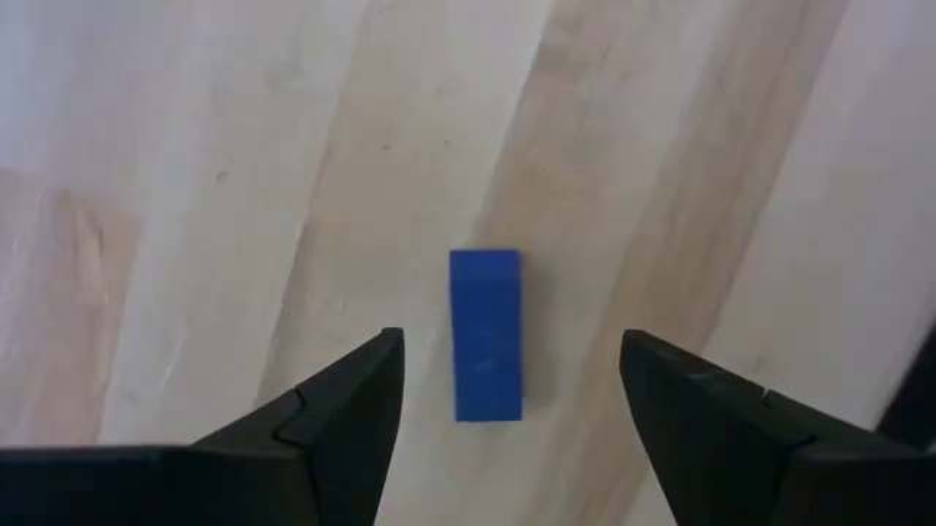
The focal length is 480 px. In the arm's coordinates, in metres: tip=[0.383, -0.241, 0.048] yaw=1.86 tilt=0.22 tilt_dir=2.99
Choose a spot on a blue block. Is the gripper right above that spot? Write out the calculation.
Blue block: pixel (487, 335)
Spot straight below the gripper: (496, 316)
Offset right in the image: about -0.003 m
Offset up in the image: about -0.006 m
Image right, in the arm's axes = (cos(yaw), sin(yaw)) = (cos(1.86), sin(1.86)) = (-0.285, 0.958)
Image up, in the arm's axes = (-sin(yaw), cos(yaw)) = (-0.958, -0.285)
Move = offset right * image right + offset up * image up = -0.003 * (-0.285, 0.958) + (-0.006) * (-0.958, -0.285) = (0.007, -0.001) m
Target = tip + move = (0.383, -0.241) + (0.007, -0.001) = (0.390, -0.242) m
Length of the move = sqrt(0.007^2 + (-0.001)^2) = 0.007 m
Lined up (within 0.02 m)? 0.007 < 0.02, so yes
